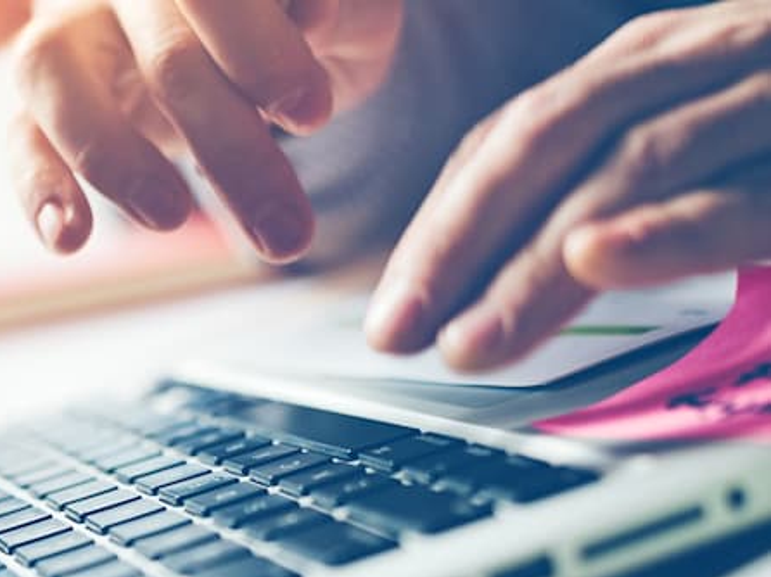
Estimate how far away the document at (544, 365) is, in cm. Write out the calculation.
Edge pixels: (233, 356), (726, 315)
Physical size ≈ 21.1 cm
Size in pixels = √((726 - 233)² + (356 - 315)²) = 495 px
Focal length ≈ 1120 px
Distance from the camera = focal length × physical size / size in pixels = 1120 × 21.1 / 495 = 47.7 cm
